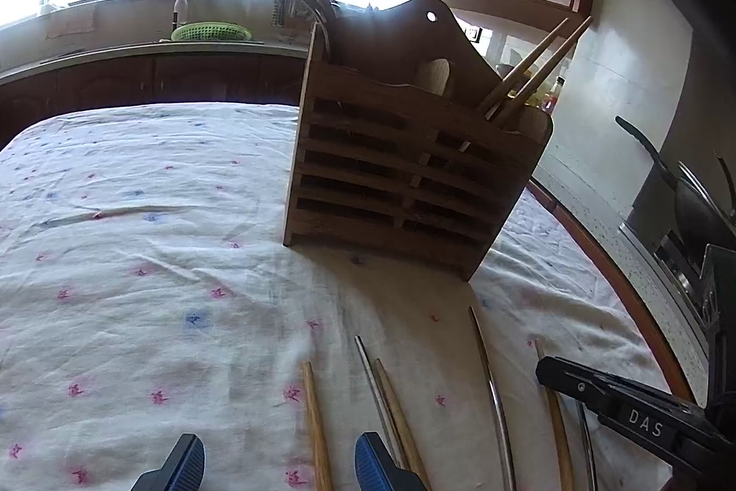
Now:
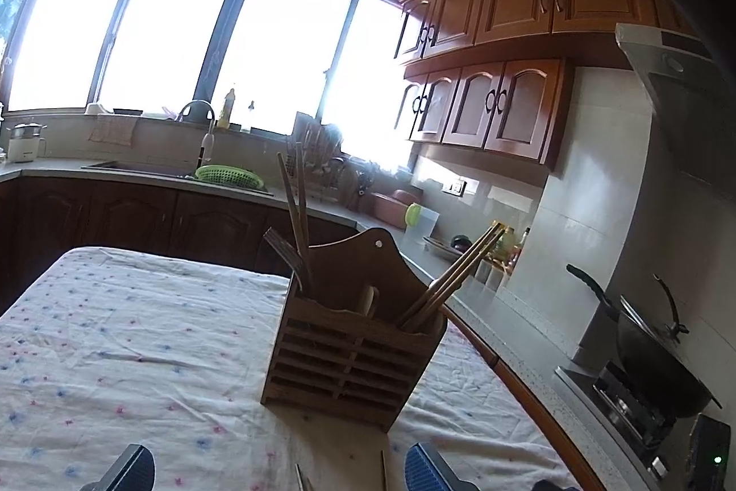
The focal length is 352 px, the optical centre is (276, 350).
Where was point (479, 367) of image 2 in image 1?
[540, 210]
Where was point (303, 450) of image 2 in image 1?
[362, 311]
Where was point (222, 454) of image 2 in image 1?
[230, 334]
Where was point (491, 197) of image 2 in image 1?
[508, 47]
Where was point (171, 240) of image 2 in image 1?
hidden
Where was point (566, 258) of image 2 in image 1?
[611, 110]
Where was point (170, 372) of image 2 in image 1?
[141, 223]
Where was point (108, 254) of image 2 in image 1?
[67, 119]
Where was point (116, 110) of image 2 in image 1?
[71, 3]
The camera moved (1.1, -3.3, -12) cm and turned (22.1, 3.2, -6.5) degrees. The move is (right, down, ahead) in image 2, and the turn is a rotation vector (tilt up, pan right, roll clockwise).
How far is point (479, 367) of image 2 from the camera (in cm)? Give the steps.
In image 1: (540, 210)
Lens distortion: too large to triangulate
Depth by eye ≈ 56.2 cm
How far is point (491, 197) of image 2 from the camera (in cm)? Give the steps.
In image 1: (508, 47)
Lens distortion: too large to triangulate
Depth by eye ≈ 123.8 cm
